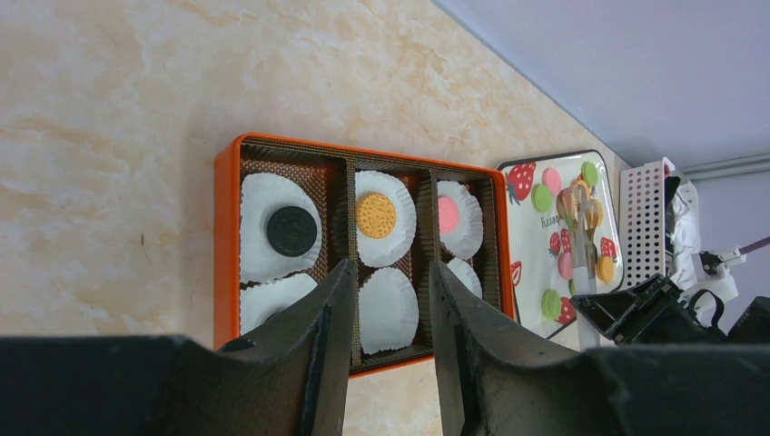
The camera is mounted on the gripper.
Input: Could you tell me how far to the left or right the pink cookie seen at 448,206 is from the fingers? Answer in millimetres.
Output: Right 68 millimetres
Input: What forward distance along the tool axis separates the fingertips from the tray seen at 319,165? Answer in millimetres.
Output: 197 millimetres
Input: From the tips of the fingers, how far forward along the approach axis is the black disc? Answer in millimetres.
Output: 138 millimetres
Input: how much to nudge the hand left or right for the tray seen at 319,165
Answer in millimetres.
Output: Left 69 millimetres
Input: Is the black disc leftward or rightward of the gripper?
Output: Left
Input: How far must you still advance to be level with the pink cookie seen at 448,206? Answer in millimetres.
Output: 237 millimetres
